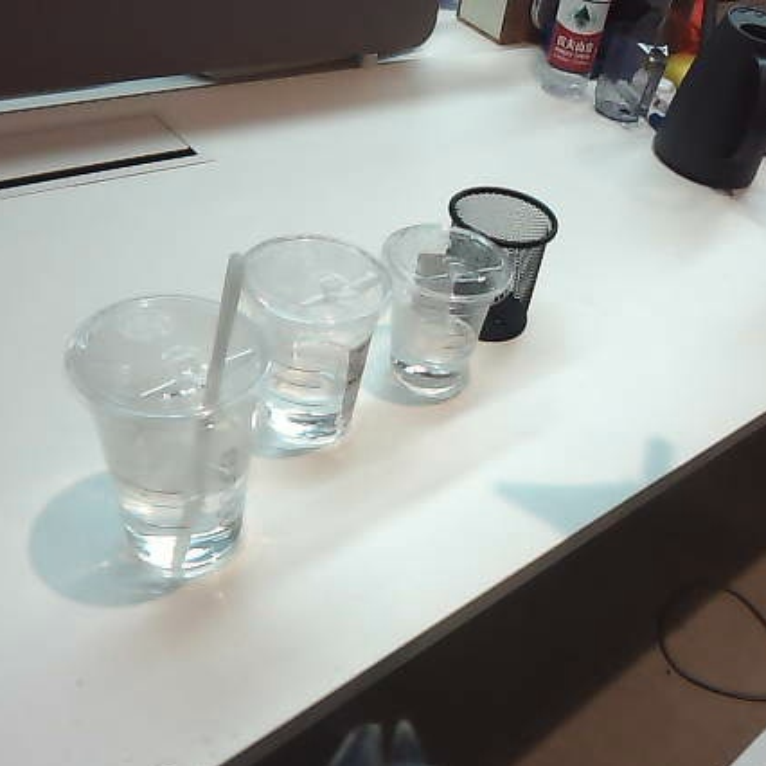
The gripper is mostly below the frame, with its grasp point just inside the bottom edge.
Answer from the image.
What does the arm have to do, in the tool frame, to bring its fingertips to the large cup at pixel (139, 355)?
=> Left by 15.5 cm, down by 8.3 cm, forward by 30.7 cm.
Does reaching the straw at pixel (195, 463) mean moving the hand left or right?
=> Left.
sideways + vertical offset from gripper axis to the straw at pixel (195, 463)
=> Left by 13.6 cm, down by 14.3 cm.
